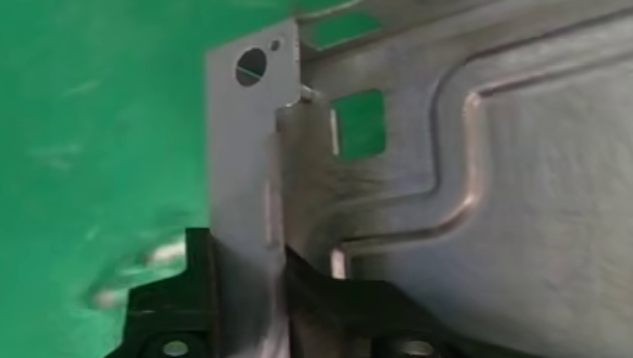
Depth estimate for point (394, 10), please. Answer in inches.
6.9 inches.
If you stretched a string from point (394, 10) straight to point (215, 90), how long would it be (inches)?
1.7 inches.
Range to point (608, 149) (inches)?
6.2 inches.
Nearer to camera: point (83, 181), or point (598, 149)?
Point (598, 149).
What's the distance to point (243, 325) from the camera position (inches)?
5.9 inches.
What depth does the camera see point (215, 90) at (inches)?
6.6 inches.
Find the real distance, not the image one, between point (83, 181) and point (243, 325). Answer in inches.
3.4 inches.
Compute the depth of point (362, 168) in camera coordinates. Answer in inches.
6.9 inches.
